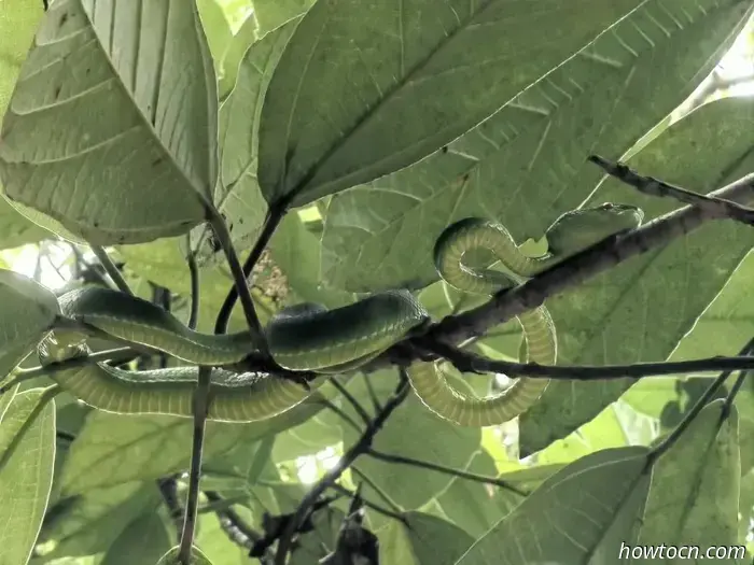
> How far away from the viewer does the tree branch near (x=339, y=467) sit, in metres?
Somewhere near 0.558 metres.
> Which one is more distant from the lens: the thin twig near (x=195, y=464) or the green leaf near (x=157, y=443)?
It's the green leaf.
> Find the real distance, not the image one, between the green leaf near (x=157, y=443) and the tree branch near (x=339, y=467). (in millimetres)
Approximately 84 millimetres.
